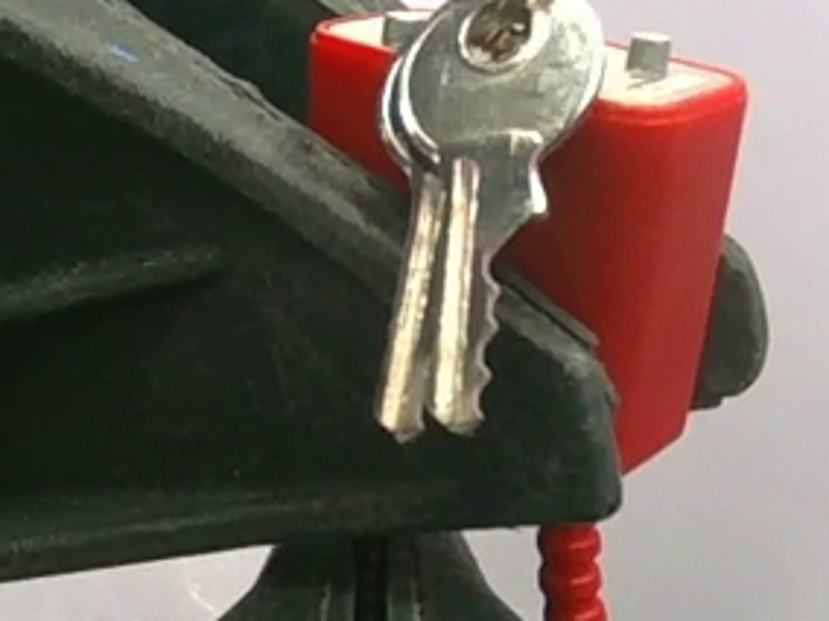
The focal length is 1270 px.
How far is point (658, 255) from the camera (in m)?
0.088
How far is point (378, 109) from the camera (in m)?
0.091
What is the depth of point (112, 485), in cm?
11.3
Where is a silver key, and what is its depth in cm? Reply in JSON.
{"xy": [477, 112], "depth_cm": 8.5}
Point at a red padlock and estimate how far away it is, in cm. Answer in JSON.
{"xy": [617, 252], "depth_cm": 8.8}
